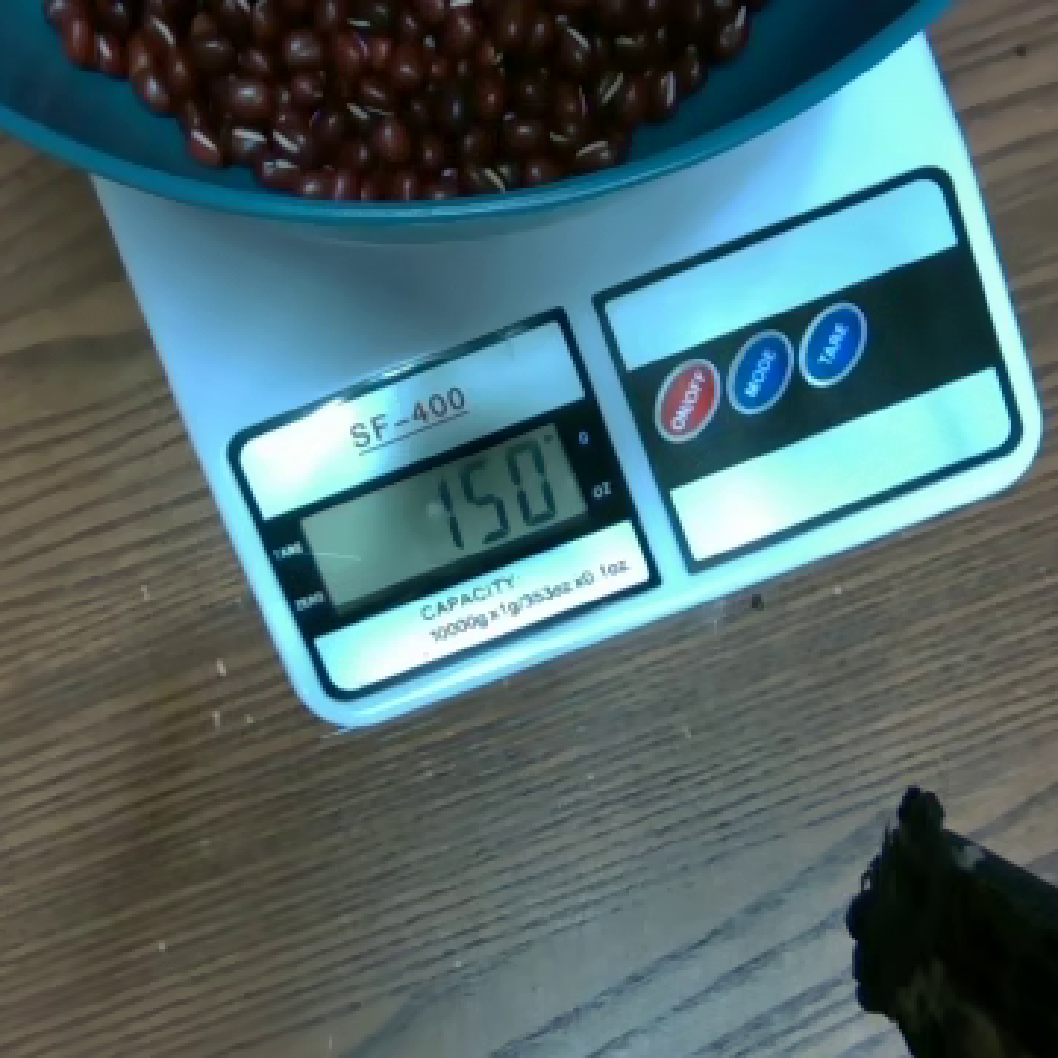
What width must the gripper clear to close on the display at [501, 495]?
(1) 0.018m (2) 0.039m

(1) 0.018m

